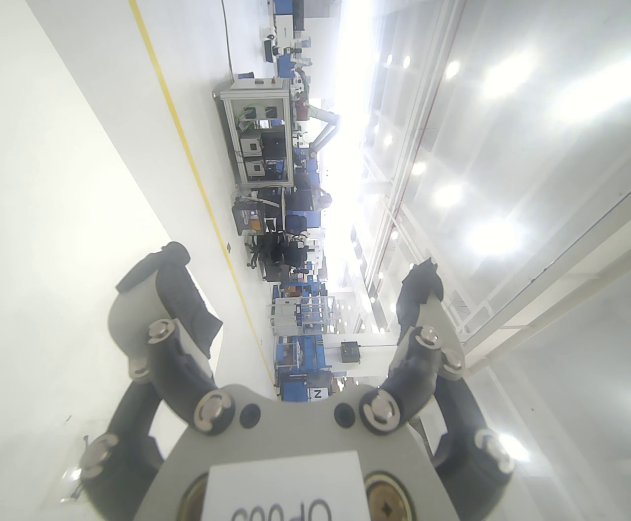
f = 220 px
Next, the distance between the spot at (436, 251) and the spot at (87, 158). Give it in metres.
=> 5.30
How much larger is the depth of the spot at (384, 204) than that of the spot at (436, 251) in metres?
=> 1.45
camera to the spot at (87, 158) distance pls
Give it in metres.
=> 0.36
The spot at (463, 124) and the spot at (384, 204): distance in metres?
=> 2.47
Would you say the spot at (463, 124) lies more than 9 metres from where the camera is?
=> no
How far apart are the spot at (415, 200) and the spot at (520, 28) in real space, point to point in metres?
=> 2.87
